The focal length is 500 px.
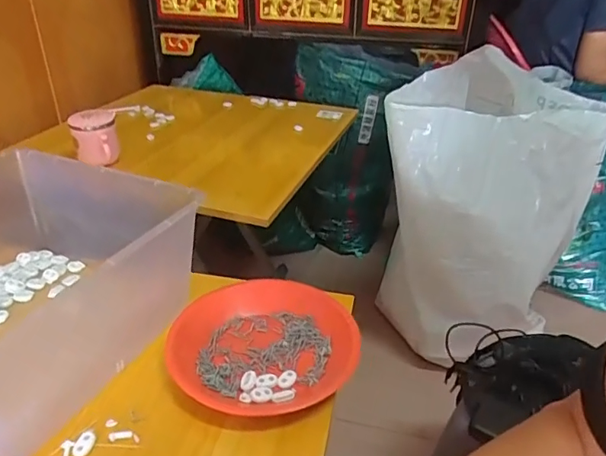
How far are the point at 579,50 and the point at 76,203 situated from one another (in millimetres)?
1191

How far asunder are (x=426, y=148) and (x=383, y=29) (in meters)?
0.496

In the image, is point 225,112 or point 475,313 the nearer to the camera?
point 475,313

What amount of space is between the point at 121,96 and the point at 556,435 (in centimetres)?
137.3

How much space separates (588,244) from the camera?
124.1cm

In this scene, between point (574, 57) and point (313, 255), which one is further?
point (313, 255)

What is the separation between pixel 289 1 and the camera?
122.9 cm

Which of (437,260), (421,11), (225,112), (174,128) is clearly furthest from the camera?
(174,128)

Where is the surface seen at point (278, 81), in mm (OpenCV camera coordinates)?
(-68, -407, 1400)

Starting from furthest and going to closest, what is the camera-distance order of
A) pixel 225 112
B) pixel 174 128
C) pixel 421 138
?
pixel 174 128 → pixel 225 112 → pixel 421 138

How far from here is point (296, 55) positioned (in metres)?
1.277

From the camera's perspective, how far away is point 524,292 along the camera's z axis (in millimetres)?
990

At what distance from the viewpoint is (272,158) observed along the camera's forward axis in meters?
1.411

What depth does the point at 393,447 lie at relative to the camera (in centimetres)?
101.0

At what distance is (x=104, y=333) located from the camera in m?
0.570

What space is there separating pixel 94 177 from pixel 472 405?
59.8 cm

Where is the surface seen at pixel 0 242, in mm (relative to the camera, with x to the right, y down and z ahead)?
(-392, 18, 649)

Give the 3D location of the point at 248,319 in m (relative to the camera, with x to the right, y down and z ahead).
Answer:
(-0.063, 0.105, 0.575)

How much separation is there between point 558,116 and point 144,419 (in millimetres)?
819

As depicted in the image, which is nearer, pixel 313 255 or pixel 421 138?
pixel 421 138

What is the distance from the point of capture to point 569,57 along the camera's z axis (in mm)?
1270

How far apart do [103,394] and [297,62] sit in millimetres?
1029

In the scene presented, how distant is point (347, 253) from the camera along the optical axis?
155.3cm
